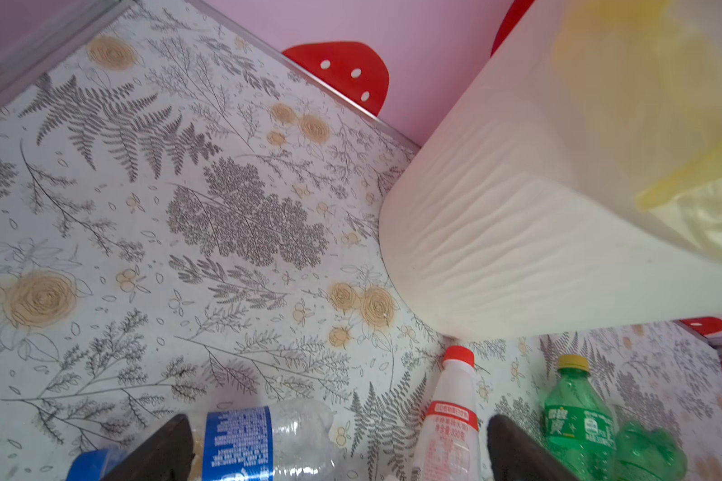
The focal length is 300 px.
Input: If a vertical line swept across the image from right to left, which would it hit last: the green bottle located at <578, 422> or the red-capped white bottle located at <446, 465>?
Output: the red-capped white bottle
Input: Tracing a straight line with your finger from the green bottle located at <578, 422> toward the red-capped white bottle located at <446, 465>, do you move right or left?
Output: left
